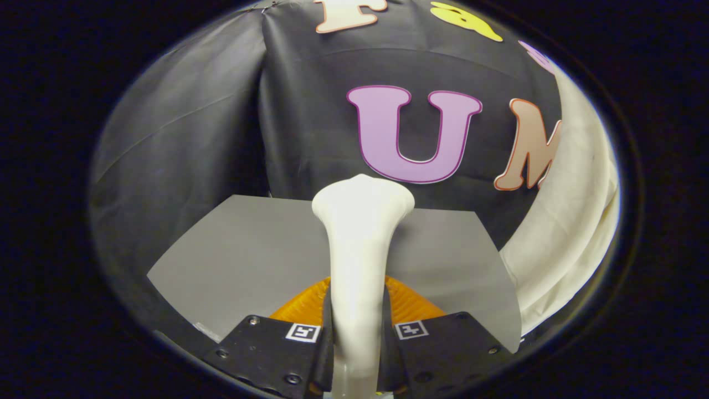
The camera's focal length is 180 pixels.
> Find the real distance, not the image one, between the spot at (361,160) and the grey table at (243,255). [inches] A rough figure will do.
approx. 16 in
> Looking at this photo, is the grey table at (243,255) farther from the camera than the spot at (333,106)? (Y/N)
N
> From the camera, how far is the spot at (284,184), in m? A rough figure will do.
approx. 0.49 m
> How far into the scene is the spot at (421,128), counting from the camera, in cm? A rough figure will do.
approx. 39 cm
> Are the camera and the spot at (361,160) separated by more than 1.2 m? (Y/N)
N
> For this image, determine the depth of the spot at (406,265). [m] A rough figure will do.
approx. 0.19 m
